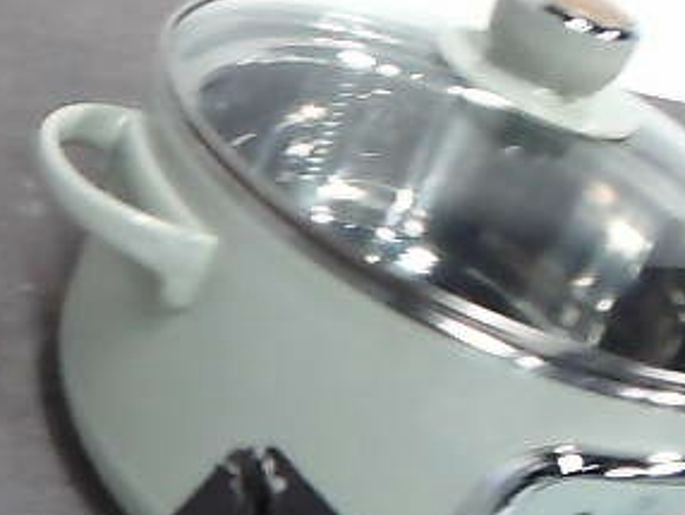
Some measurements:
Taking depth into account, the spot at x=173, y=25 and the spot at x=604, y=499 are 0.197 meters apart.
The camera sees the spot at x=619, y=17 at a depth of 0.337 meters.
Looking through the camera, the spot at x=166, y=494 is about 0.323 meters away.
